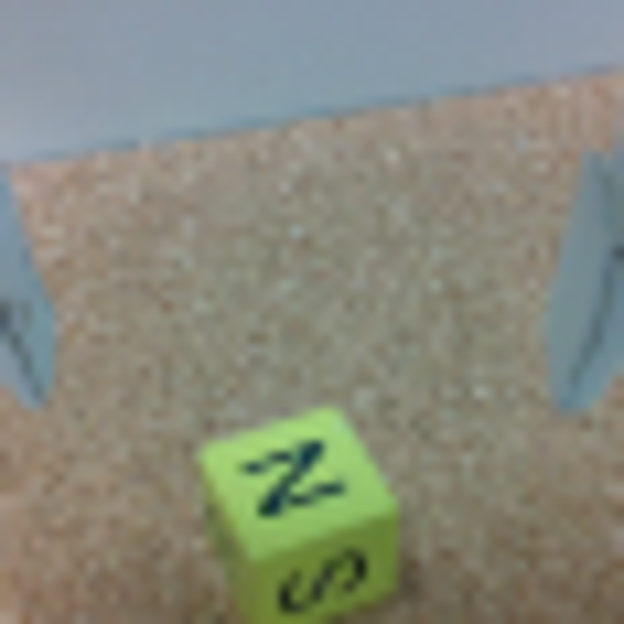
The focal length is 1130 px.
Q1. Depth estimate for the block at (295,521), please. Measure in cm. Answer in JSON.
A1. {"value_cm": 24.3}

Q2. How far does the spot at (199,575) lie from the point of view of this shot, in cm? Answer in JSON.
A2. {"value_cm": 27.3}

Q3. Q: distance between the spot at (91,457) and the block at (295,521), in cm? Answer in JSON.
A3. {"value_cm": 8.0}

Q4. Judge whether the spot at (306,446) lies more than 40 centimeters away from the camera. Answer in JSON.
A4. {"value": false}

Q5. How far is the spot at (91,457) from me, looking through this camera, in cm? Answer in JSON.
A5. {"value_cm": 30.1}

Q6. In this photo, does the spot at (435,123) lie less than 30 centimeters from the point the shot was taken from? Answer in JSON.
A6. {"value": false}

